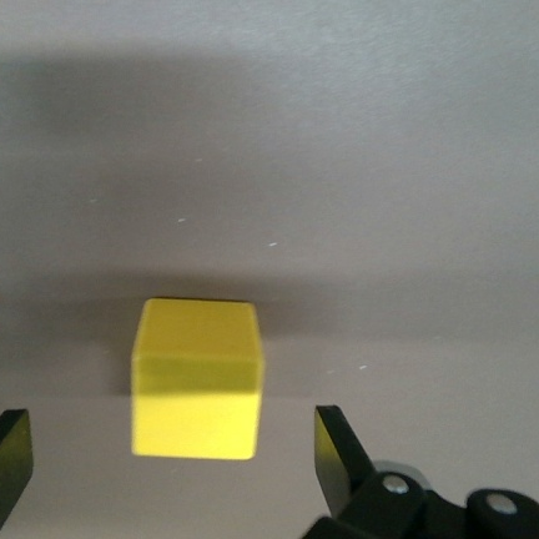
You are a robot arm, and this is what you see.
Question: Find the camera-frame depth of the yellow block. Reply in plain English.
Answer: 7 in, roughly.

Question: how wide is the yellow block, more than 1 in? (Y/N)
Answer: Y.

